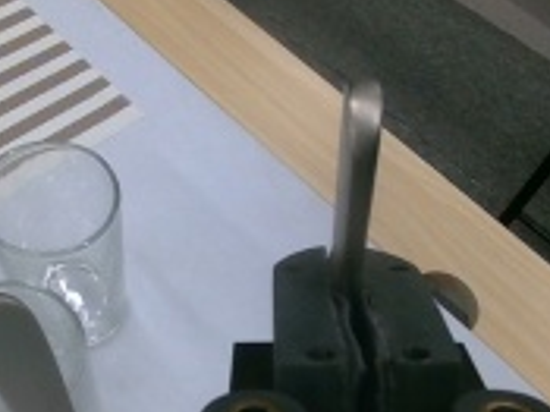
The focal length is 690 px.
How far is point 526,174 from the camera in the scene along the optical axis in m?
1.385

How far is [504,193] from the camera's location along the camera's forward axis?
1351mm

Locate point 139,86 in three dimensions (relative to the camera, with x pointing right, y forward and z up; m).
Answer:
(-0.096, 0.495, 0.084)

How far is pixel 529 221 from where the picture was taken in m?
1.312

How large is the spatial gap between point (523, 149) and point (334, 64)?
43.7 centimetres

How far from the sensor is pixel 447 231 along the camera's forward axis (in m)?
0.478

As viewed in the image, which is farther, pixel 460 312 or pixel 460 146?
pixel 460 146

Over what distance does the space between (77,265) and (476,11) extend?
5.152ft

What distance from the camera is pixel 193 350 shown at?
384 mm

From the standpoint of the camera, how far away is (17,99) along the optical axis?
1.557ft

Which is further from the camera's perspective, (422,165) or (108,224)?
(422,165)

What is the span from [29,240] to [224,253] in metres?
0.121

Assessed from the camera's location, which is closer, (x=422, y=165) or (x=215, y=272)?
(x=215, y=272)

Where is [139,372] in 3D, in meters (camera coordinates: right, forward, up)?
(-0.074, 0.372, -0.092)

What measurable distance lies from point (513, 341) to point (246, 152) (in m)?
0.216

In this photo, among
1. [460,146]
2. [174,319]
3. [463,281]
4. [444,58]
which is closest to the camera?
[174,319]

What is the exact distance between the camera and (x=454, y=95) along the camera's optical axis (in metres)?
1.494

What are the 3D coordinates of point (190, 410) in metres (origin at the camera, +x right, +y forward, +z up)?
(-0.046, 0.363, -0.111)

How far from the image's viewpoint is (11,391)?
0.164 meters

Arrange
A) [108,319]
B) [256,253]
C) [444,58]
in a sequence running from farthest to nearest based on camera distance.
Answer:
1. [444,58]
2. [256,253]
3. [108,319]

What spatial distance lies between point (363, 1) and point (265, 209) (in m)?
1.308

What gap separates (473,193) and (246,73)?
90.2cm

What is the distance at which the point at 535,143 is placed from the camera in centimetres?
144.1
